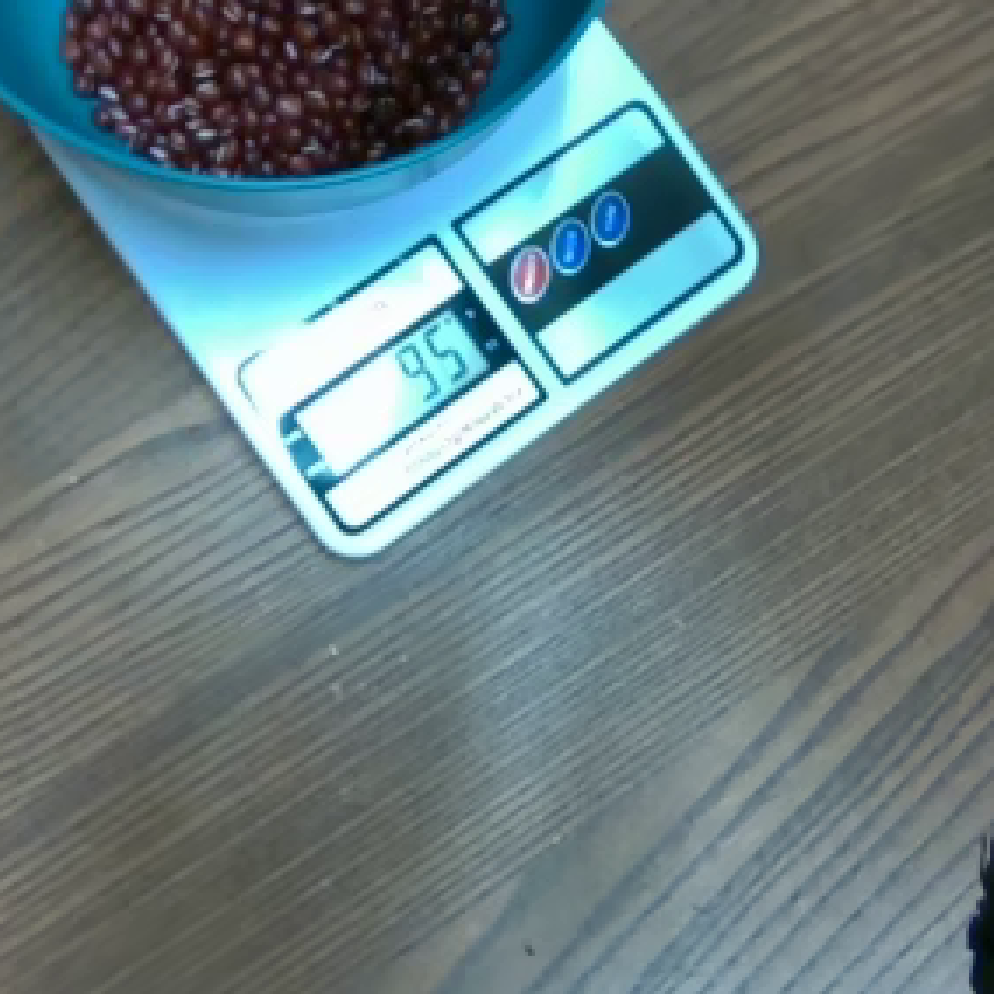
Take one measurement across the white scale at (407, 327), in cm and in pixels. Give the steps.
True size ≈ 15.0 cm
Opposite edges: (196, 360), (627, 60)
Size in pixels = sqrt((627 - 196)^2 + (360 - 60)^2) = 525 px
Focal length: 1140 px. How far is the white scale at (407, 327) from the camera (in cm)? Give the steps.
Distance = focal length * true size / size in pixels = 1140 * 15.0 / 525 = 32.6 cm
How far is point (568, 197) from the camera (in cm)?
32.4
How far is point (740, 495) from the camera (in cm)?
33.4
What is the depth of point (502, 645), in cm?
32.1
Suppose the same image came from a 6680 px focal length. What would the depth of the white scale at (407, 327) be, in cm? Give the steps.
Distance = focal length * true size / size in pixels = 6680 * 15.0 / 525 = 190.9 cm
